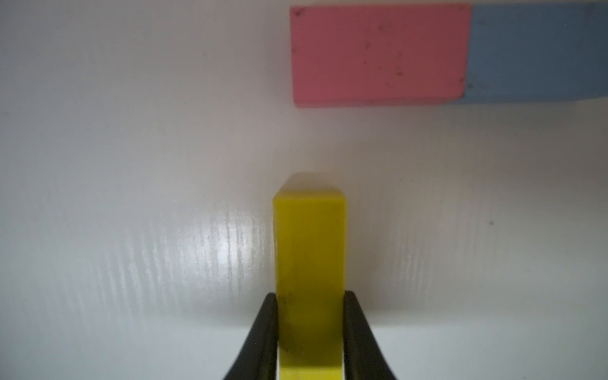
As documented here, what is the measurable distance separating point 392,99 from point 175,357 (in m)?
0.15

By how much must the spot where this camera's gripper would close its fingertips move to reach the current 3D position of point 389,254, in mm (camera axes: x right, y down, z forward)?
(40, -21, 8)

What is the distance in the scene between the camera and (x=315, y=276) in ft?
0.27

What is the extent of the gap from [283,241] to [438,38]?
8.7cm

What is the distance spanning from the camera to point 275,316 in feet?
0.27

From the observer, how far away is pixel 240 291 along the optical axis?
0.339 ft

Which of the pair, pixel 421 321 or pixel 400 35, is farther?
pixel 421 321

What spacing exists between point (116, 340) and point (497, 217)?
0.625 feet

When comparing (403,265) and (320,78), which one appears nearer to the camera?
(320,78)

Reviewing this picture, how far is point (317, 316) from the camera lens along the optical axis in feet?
0.28

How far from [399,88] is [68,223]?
14.6 centimetres

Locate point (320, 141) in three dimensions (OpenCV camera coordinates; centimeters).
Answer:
(0.6, -1.9, 9.0)

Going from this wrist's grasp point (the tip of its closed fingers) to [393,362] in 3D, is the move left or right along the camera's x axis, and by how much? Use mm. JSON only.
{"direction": "right", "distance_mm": 46}

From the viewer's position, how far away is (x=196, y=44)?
8.2 centimetres

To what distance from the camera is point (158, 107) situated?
8.6cm

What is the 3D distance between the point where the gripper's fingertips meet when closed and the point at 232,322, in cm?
4.0

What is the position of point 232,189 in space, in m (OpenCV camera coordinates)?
(-0.032, 0.000, 0.093)

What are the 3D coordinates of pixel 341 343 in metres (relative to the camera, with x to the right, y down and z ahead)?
(0.014, 0.058, 0.085)

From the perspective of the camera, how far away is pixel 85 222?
9.2 cm

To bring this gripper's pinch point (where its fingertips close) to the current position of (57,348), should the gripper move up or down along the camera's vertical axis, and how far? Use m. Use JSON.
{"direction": "down", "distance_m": 0.021}

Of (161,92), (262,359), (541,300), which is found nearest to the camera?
(262,359)

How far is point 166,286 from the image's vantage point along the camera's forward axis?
10.0 cm

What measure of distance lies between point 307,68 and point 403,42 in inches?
1.38

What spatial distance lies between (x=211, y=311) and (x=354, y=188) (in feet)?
0.29

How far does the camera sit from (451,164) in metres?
0.10

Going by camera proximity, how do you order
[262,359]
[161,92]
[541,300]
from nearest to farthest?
1. [262,359]
2. [161,92]
3. [541,300]
